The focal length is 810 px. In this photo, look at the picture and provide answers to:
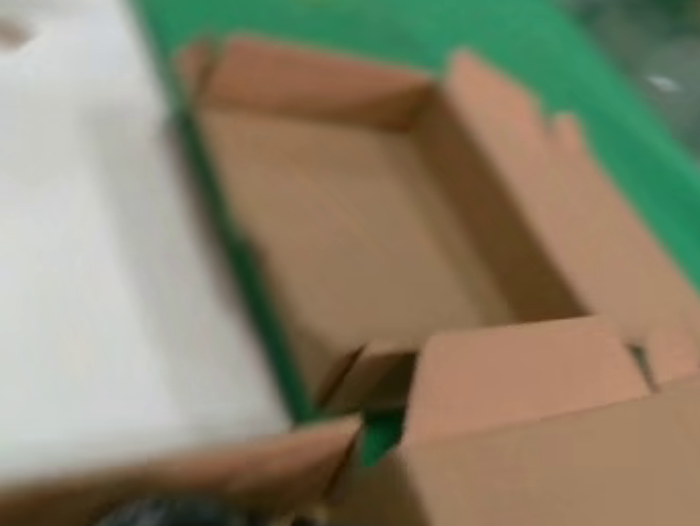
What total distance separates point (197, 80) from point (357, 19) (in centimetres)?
26.6

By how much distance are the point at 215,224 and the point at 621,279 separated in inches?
12.16

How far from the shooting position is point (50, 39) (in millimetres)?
528

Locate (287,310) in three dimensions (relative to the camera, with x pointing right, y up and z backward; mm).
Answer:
(-29, -22, -390)

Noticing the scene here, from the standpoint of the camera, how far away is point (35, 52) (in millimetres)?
514

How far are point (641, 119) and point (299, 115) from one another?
475 mm

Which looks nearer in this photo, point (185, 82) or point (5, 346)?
point (5, 346)

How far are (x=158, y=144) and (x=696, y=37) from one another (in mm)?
4590

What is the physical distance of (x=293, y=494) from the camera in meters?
0.350

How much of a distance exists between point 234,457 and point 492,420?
13.3 centimetres

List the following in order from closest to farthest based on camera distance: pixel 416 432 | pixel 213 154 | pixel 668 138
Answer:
pixel 416 432 → pixel 213 154 → pixel 668 138

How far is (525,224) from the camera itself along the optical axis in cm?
52.9

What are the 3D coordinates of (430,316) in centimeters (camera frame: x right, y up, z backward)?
(5.1, -3.3, -49.8)

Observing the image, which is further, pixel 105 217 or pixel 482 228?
pixel 482 228

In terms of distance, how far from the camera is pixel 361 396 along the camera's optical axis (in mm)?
399

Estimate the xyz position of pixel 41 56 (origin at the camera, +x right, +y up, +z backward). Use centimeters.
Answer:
(-19.2, 12.9, -51.2)

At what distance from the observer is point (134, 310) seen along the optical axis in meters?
0.408

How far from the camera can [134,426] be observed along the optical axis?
36.5 centimetres

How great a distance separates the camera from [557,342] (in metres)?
0.417

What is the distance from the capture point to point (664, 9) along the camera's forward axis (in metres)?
4.500

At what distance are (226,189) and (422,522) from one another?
201 mm

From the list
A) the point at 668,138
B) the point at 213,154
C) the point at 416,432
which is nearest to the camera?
the point at 416,432
